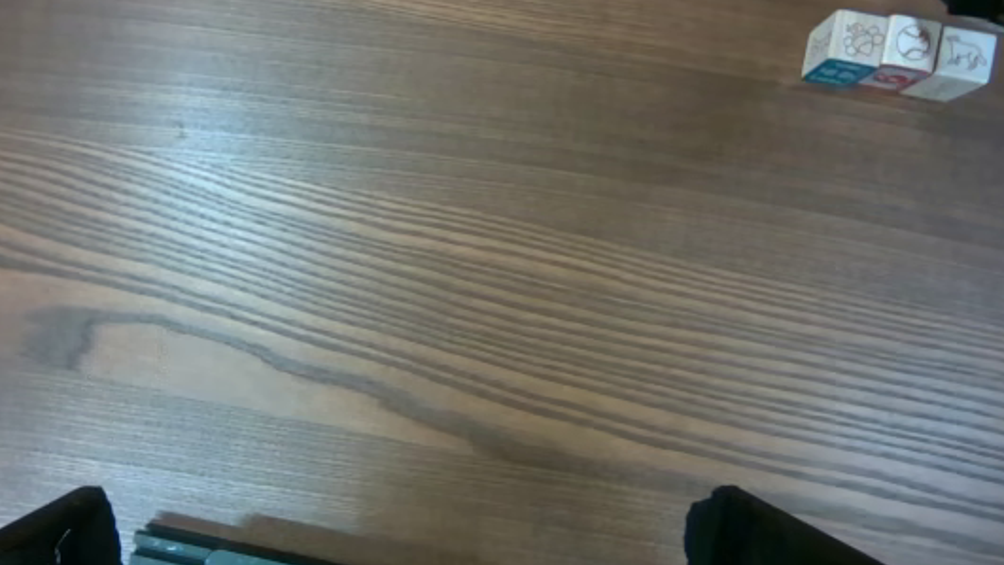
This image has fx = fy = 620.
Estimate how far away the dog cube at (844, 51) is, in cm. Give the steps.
Physical span ~ 4.1 cm
Opposite edges: (838, 85), (851, 13)
Apparent span = sqrt((851 - 838)**2 + (85 - 13)**2) = 73 px
Depth = focal length * physical span / apparent span = 620 * 4.1 / 73 = 34.8 cm
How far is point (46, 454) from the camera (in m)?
0.40
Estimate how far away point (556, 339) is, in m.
0.38
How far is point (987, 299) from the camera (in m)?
0.37
